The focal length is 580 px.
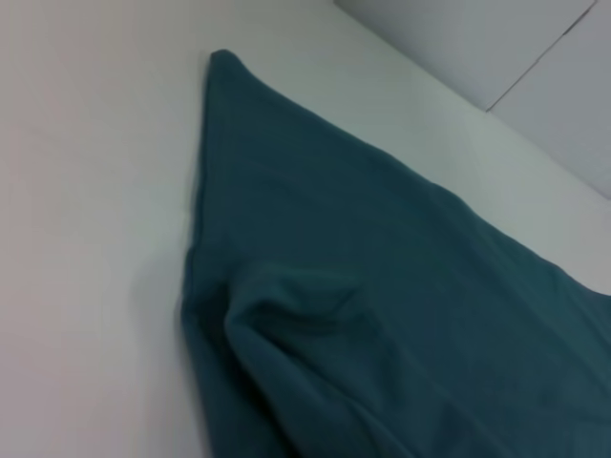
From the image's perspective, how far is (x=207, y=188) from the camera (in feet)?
1.09

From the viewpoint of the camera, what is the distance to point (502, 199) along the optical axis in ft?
2.18

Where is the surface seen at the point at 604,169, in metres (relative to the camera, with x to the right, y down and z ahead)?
(0.527, -0.110, 1.012)

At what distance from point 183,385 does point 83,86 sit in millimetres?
189

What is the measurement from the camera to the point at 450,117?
0.77m

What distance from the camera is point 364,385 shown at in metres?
0.30

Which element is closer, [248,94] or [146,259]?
[146,259]

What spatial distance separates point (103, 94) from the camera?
338mm

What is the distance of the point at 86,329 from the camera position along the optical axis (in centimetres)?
22.8

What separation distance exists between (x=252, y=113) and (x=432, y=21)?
49.6 centimetres

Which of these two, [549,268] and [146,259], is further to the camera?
[549,268]

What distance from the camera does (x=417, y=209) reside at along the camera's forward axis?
1.637ft

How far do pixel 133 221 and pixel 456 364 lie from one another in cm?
22.0

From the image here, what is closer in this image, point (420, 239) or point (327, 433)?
point (327, 433)

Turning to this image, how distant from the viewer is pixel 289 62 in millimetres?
549

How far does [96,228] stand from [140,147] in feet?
0.25

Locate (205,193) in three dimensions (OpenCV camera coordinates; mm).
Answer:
(-53, -23, 329)

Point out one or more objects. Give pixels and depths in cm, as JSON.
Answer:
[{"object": "shirt", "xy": [315, 316], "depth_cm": 31.5}, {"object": "pale wall", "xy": [496, 39], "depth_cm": 84.4}]
